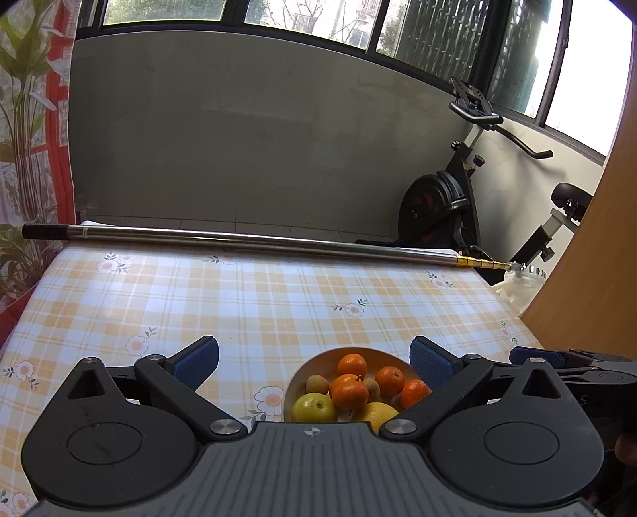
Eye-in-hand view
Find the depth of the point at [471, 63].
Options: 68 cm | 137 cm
137 cm
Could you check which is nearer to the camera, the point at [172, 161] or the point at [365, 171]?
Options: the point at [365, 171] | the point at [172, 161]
the point at [172, 161]
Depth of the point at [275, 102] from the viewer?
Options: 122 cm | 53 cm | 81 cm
122 cm
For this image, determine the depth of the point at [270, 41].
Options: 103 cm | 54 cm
103 cm
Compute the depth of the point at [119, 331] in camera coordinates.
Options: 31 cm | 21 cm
31 cm
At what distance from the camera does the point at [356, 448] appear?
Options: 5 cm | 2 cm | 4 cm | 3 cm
5 cm
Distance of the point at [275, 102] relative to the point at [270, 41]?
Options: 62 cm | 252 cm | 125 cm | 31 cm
31 cm
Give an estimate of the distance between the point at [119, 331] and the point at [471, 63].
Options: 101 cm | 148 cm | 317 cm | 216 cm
216 cm
